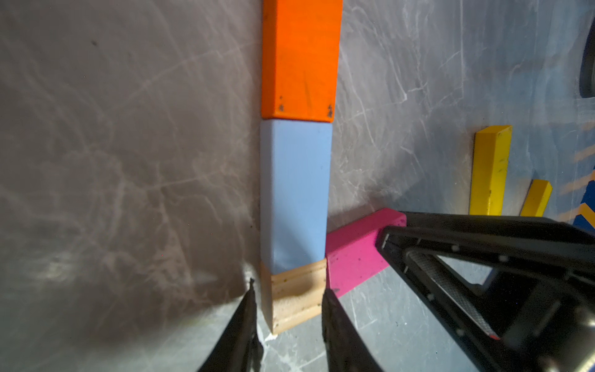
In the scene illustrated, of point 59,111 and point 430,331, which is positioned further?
point 430,331

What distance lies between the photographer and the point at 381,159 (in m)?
0.13

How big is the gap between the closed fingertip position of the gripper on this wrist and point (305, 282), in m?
0.01

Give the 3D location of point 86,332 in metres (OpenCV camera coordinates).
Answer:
(-0.072, 0.050, 0.074)

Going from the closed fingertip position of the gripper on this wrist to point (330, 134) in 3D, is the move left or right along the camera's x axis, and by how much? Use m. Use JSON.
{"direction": "right", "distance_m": 0.017}

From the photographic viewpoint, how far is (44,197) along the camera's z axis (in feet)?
0.20

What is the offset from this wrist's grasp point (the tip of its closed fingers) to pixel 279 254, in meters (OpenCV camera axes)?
(-0.005, -0.022, -0.007)

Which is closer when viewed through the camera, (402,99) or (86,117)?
(86,117)

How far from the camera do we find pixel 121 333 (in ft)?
0.26

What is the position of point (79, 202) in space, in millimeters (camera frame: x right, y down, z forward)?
(-67, 6, 67)

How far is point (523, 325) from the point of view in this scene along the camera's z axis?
84 mm

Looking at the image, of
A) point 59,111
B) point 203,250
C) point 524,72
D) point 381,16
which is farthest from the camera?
point 524,72

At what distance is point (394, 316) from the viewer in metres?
0.17

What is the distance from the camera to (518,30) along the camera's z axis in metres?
0.18

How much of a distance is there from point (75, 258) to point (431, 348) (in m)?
0.30

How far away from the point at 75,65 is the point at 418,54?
0.16 m

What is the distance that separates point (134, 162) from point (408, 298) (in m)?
0.21

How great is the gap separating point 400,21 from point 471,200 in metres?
0.17

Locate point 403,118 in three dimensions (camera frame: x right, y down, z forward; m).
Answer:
(0.071, -0.038, 0.132)

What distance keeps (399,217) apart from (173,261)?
121 millimetres

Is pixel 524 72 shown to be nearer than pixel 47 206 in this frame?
No

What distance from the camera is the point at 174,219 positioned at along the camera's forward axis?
0.08 metres

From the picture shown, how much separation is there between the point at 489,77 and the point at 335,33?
0.581ft

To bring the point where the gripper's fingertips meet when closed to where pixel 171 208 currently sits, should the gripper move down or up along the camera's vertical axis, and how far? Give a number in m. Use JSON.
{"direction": "up", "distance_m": 0.042}

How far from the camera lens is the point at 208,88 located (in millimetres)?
78

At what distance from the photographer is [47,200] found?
0.06 m

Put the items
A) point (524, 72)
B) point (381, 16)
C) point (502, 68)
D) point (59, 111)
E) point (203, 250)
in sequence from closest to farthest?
point (59, 111) → point (203, 250) → point (381, 16) → point (502, 68) → point (524, 72)
